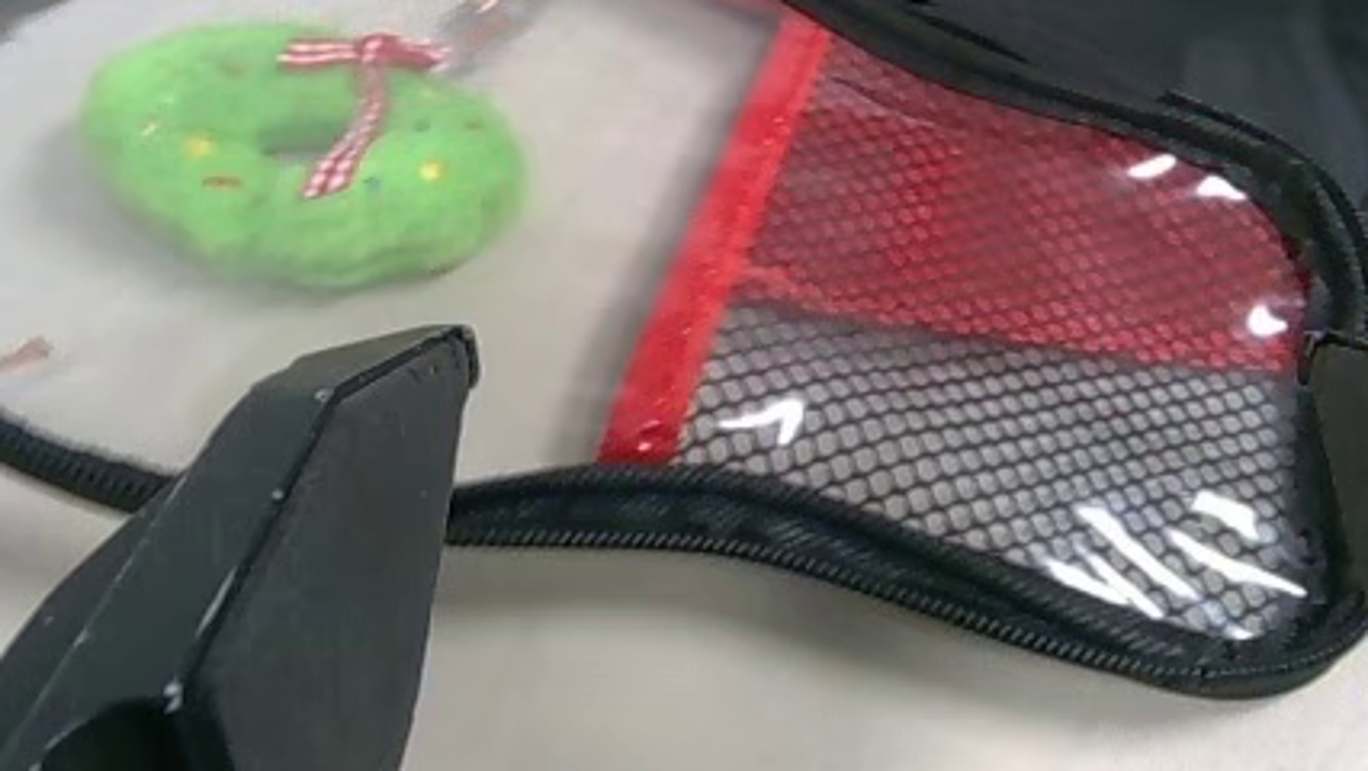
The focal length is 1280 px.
Operator: Could you estimate how far the fuzzy green charm is from the camera?
Robot: 21.9cm
Operator: How wide does the hand have to open to take the fuzzy green charm?
Robot: 7.5cm
